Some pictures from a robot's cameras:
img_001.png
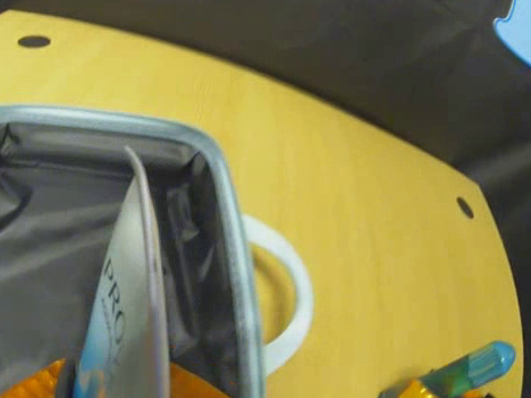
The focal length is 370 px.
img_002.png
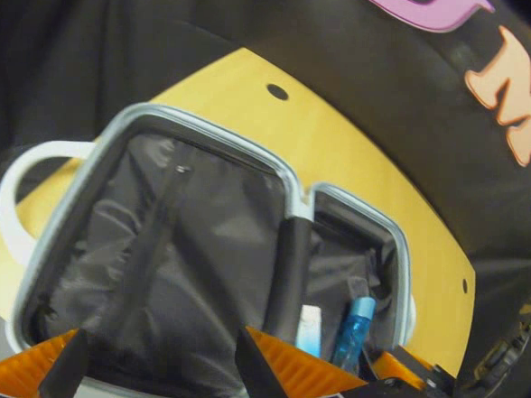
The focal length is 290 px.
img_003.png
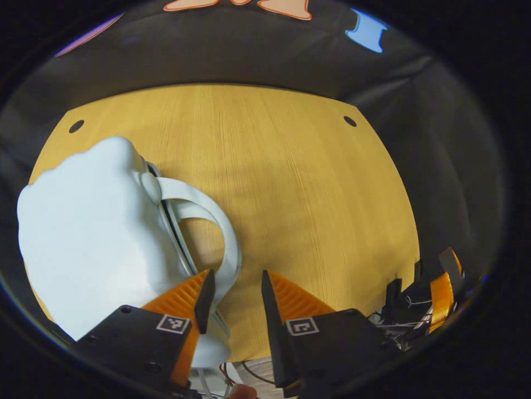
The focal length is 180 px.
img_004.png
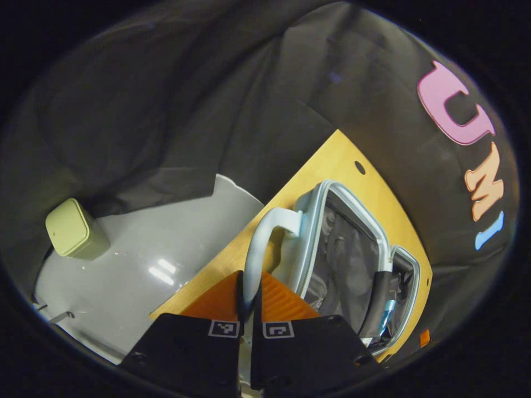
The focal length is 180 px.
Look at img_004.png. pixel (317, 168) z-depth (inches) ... 15.9
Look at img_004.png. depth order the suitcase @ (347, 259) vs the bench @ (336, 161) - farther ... bench
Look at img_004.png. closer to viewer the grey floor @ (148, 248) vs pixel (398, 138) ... pixel (398, 138)
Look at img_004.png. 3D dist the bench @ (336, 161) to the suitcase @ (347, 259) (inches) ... 12.6
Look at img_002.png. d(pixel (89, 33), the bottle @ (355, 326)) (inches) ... 36.7
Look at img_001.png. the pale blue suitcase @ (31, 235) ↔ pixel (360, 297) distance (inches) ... 13.2
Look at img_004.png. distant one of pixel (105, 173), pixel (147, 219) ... pixel (147, 219)
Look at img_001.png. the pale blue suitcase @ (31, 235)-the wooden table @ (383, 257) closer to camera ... pale blue suitcase
